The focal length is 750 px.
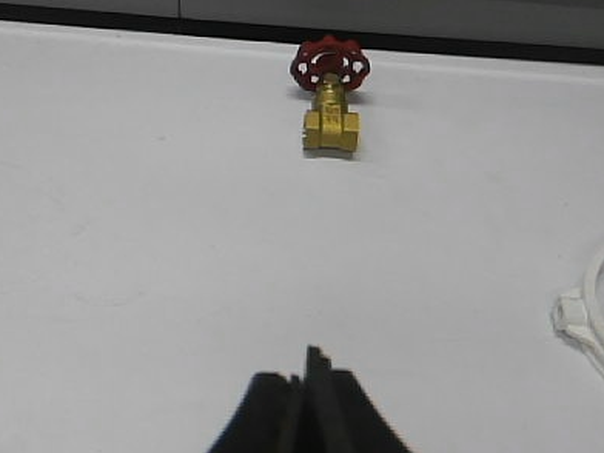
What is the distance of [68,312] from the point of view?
0.38 metres

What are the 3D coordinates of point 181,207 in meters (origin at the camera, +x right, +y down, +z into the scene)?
(-0.070, -0.011, 0.440)

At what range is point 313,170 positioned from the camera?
0.47 metres

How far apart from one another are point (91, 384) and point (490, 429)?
0.624 feet

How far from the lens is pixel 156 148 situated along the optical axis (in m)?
0.47

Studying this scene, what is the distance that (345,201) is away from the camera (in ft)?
1.50

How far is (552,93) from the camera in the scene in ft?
1.81

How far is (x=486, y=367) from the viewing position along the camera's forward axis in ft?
1.25

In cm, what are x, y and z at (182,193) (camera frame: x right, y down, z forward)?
(-7.1, -2.0, 44.8)

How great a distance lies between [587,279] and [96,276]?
10.32 inches

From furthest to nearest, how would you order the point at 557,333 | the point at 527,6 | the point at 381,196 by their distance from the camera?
the point at 527,6
the point at 381,196
the point at 557,333

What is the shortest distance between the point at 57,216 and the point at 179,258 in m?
0.07

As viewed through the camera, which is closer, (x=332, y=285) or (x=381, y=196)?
(x=332, y=285)

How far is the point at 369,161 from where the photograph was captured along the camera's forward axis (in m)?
0.48

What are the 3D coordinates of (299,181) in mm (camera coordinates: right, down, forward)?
(-1, -28, 465)

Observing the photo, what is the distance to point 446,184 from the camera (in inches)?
18.70

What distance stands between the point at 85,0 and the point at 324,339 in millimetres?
319

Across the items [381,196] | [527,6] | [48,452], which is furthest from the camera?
[527,6]

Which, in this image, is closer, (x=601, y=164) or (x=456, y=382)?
(x=456, y=382)

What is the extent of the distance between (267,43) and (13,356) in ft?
0.99

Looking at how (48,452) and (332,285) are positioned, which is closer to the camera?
(48,452)

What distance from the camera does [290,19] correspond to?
561 mm

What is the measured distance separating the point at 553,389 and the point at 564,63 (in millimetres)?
295
